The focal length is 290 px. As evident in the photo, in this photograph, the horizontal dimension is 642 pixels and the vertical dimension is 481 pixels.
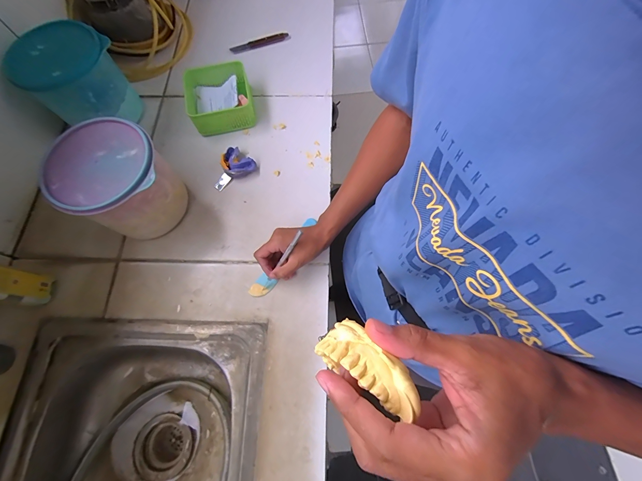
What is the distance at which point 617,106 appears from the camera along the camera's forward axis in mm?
115

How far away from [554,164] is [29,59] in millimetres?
798

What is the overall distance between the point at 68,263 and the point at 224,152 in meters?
0.359

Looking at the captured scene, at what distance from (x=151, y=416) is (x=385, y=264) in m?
0.570

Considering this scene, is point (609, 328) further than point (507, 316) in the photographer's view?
No

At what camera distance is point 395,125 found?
0.419 meters

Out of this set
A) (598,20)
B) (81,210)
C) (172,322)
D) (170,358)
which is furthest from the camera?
(170,358)

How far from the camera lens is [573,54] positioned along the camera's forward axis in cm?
12.5

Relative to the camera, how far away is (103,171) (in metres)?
0.442

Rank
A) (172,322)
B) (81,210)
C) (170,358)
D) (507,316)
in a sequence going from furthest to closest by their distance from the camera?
(170,358)
(172,322)
(81,210)
(507,316)

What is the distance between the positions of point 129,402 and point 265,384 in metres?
0.323

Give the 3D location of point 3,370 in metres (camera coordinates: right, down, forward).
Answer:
(-0.522, 0.213, 0.477)

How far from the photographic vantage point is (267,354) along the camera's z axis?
0.487 meters

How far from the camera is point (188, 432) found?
56.3 centimetres

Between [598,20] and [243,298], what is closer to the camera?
[598,20]

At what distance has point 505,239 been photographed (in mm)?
174

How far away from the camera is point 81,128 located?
46.2 centimetres

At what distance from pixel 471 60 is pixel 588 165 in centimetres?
9.7

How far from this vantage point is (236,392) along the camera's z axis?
1.549 feet

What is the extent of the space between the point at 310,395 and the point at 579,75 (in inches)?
19.21

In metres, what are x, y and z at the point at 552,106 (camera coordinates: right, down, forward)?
(0.108, -0.063, 0.136)

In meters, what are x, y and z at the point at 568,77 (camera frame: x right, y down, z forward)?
(0.109, -0.072, 0.128)

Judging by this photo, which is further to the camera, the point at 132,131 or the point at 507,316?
the point at 132,131
